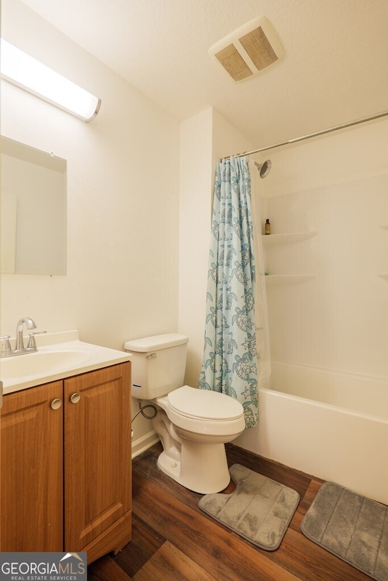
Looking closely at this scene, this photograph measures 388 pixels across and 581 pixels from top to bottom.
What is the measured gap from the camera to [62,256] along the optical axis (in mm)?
1422

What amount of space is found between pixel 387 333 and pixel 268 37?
82.5 inches

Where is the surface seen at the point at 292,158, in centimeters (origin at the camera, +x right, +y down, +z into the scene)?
(92, -123, 260)

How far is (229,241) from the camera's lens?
1.89 meters

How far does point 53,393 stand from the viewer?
3.07ft

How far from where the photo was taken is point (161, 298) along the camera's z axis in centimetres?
202

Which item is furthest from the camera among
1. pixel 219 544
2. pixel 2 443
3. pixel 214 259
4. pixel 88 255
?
pixel 214 259

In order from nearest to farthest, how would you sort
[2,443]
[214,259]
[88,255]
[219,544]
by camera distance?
1. [2,443]
2. [219,544]
3. [88,255]
4. [214,259]

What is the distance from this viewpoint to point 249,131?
2342 mm

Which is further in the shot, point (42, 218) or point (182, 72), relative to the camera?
point (182, 72)

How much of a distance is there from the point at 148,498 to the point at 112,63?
2.45 meters

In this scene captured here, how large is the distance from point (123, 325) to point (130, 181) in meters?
0.92

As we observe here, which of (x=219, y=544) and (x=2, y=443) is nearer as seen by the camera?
(x=2, y=443)

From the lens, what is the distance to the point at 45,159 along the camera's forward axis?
1352mm

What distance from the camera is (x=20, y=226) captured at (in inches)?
50.3

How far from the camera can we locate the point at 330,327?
2371mm

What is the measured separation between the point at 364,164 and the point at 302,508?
2426 millimetres

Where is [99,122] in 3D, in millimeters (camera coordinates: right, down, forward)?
(-541, -965, 1592)

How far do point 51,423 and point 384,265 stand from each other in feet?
7.84

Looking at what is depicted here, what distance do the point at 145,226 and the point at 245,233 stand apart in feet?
2.26

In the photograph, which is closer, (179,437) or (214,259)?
(179,437)

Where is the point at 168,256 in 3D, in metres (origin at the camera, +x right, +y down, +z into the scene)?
(-0.19, -0.25, 2.08)

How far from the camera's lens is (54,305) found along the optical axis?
1.39 m
